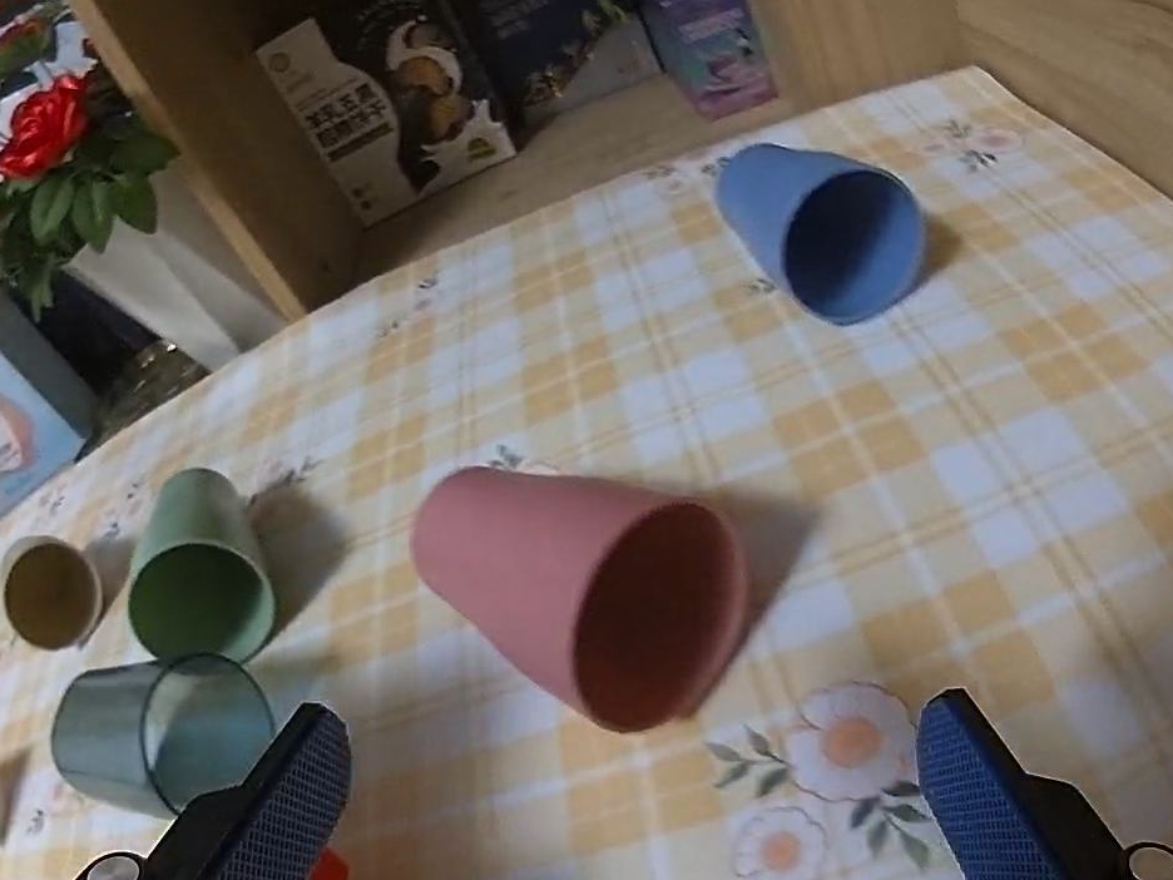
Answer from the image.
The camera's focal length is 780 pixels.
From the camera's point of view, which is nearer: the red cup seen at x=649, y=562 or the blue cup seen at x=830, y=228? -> The red cup.
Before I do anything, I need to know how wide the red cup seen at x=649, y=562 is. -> 6.3 centimetres.
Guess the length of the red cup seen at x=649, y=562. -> 11.7 centimetres.
